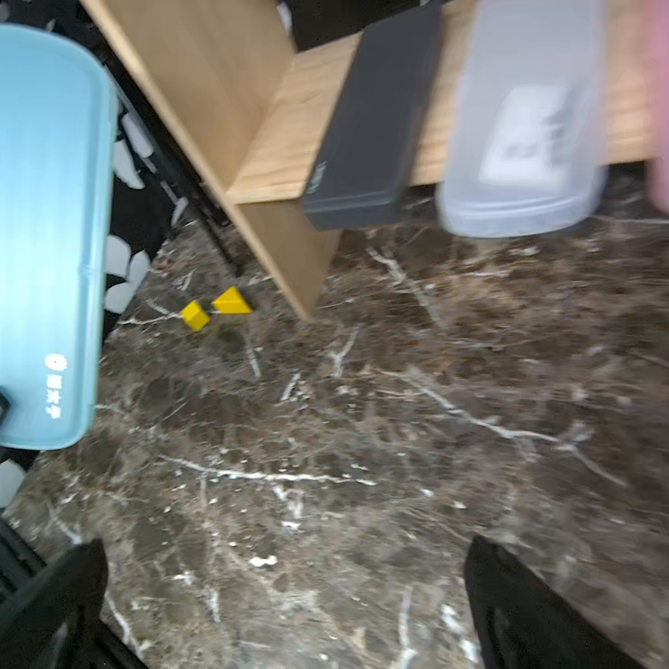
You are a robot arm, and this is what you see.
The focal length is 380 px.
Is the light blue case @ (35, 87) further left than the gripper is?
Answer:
Yep.
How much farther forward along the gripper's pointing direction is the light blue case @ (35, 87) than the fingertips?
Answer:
About 6.4 in.
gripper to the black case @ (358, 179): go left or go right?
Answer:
Right.
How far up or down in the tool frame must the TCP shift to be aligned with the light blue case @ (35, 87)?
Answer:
4.4 in up.
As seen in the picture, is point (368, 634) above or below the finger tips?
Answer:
Below.
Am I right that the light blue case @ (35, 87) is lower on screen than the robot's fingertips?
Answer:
Nope.
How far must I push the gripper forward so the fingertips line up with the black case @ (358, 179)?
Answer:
About 8.0 in.
